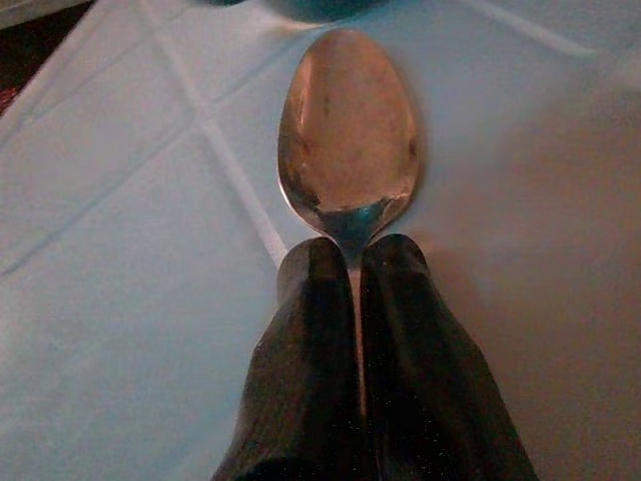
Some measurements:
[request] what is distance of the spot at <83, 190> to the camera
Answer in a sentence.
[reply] From the viewpoint of this photo, the spot at <83, 190> is 17.4 cm away.
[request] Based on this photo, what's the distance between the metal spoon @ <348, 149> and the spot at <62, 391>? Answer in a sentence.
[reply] The vector from the metal spoon @ <348, 149> to the spot at <62, 391> has a length of 11.4 cm.
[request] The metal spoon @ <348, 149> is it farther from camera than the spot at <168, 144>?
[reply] No.
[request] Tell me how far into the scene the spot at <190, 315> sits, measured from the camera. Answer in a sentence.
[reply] The camera sees the spot at <190, 315> at a depth of 12.0 cm.
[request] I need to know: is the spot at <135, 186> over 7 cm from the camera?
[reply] Yes.
